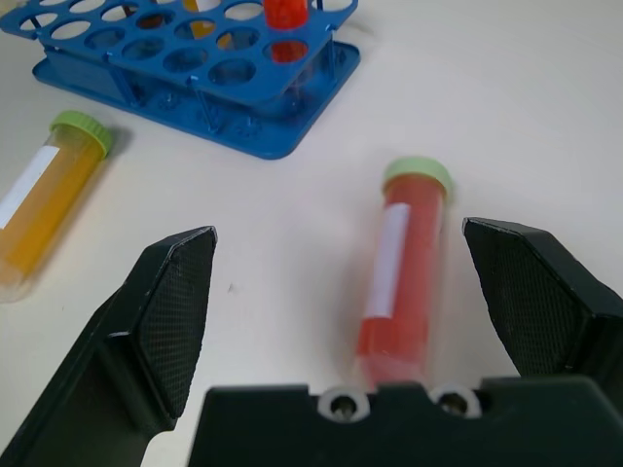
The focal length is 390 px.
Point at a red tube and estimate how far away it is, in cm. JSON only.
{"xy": [392, 345], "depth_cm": 15.2}
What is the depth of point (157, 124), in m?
0.274
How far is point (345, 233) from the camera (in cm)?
20.9
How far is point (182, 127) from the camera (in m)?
0.260
